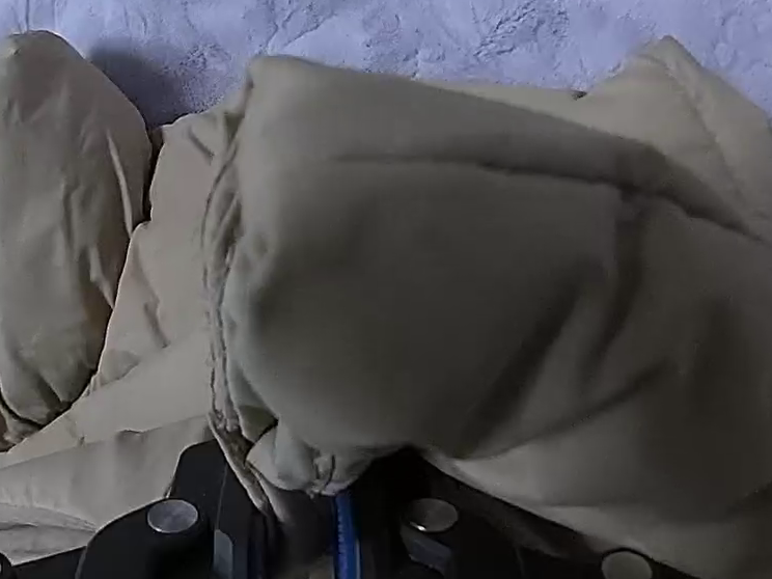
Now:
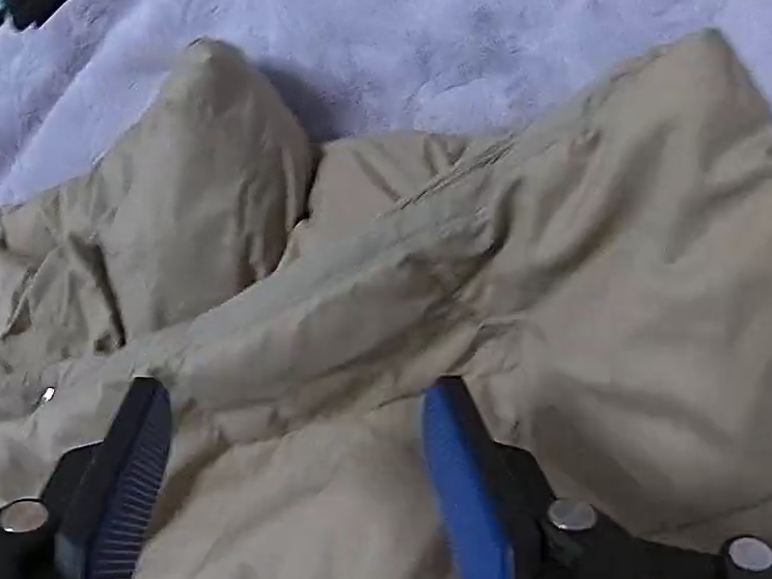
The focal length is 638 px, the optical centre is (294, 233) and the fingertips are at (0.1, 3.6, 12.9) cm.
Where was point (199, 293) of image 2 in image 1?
[50, 321]
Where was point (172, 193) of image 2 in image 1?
out of view
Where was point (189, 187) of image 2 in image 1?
[9, 204]
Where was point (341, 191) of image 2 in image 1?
[178, 182]
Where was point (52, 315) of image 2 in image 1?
out of view
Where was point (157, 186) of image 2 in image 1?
out of view
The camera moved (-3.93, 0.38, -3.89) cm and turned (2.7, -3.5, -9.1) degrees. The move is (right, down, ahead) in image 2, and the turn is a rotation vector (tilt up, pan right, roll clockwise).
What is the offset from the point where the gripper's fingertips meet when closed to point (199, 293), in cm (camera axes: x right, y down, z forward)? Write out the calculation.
Match in image 1: (50, 321)
Lens distortion: too large to triangulate
Depth ~ 24.9 cm
Right of the camera = (x - centre x) * depth / focal length = (199 - 294) * 24.9 / 638 = -3.7 cm
Down from the camera = (y - centre y) * depth / focal length = (293 - 233) * 24.9 / 638 = 2.3 cm
From the fingertips = (right, down, depth) - fingertips = (-3.7, 2.3, 24.9) - (0.1, 3.6, 12.9) = (-3.8, -1.3, 12.0) cm
If I closed now, would that point be between the fingertips? no
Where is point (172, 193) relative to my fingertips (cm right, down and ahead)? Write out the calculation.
Match in image 1: out of view, so can't triangulate
Depth ~ 24.2 cm
Right of the camera = (x - centre x) * depth / focal length = (172 - 294) * 24.2 / 638 = -4.6 cm
Down from the camera = (y - centre y) * depth / focal length = (193 - 233) * 24.2 / 638 = -1.5 cm
From the fingertips = (right, down, depth) - fingertips = (-4.6, -1.5, 24.2) - (0.1, 3.6, 12.9) = (-4.7, -5.1, 11.3) cm
If I closed now, would that point be between the fingertips? no
